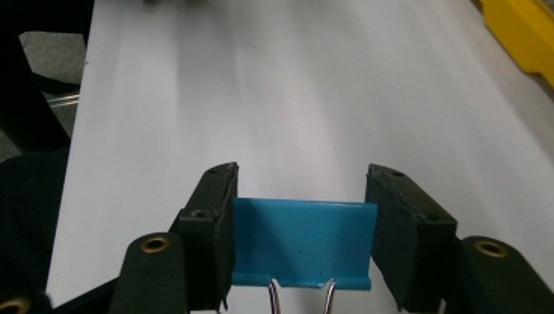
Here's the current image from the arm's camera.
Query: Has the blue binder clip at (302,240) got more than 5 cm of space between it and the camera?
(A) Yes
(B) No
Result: (A)
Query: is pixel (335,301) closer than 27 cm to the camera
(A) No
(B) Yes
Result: (B)
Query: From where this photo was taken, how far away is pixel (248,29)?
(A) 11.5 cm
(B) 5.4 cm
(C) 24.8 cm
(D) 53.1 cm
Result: (C)
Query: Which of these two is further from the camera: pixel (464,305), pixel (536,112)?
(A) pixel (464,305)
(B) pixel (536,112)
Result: (B)
